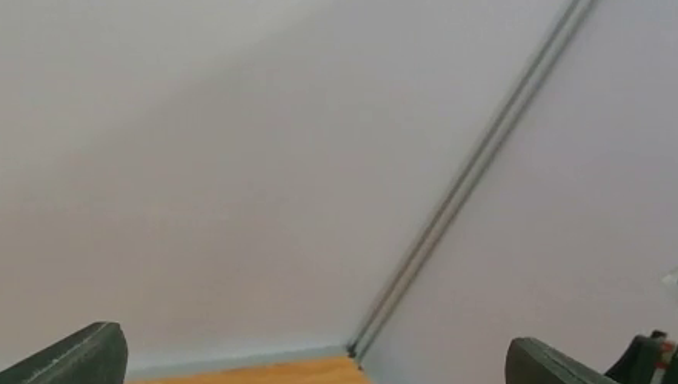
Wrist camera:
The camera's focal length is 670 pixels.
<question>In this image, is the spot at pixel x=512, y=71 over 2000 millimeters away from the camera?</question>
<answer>no</answer>
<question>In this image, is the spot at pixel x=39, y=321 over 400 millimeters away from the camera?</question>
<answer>yes</answer>
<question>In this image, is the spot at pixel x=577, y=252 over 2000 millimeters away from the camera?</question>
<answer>no</answer>
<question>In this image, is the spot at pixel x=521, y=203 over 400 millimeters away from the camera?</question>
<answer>yes</answer>
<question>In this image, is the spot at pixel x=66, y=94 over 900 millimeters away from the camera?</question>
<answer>no</answer>
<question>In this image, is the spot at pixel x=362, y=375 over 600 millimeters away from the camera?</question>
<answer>yes</answer>
